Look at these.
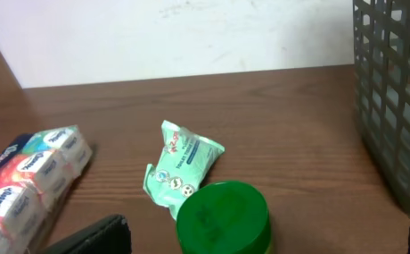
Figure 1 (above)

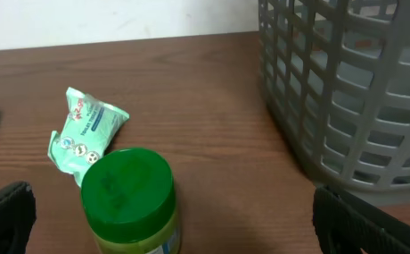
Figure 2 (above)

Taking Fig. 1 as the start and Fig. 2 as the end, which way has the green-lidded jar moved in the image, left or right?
left
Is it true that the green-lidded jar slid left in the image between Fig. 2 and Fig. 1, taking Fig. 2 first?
no
